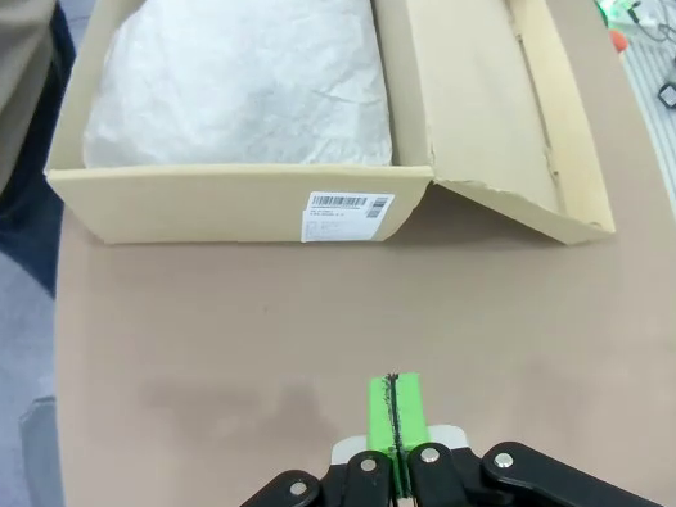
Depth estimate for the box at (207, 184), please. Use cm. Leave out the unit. 23.7
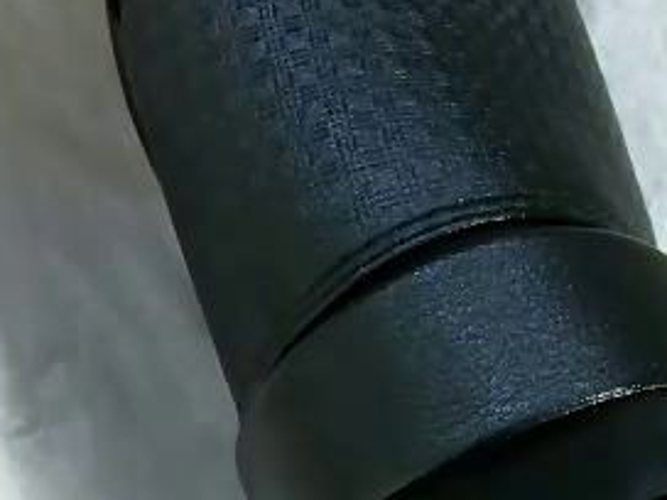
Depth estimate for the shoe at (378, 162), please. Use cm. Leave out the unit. 10.5
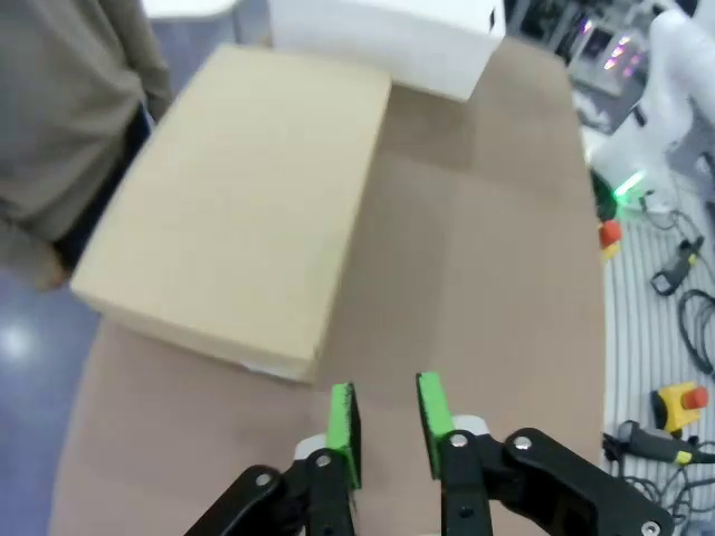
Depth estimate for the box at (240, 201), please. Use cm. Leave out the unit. 33.3
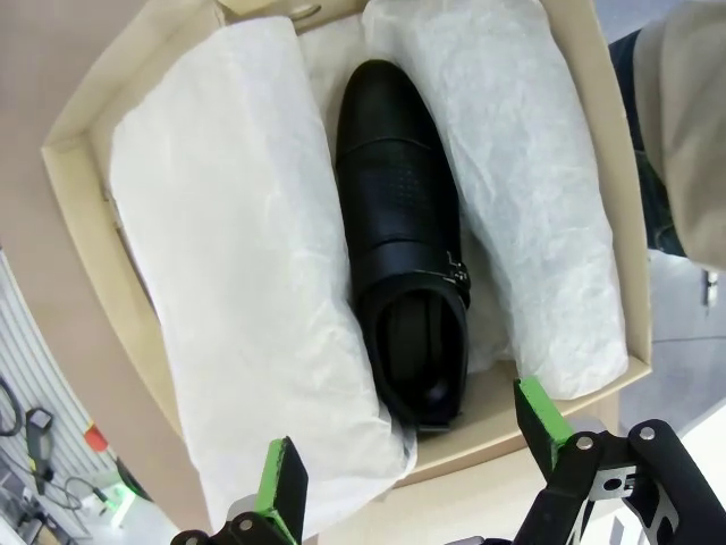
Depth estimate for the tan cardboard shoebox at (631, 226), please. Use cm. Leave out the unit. 24.3
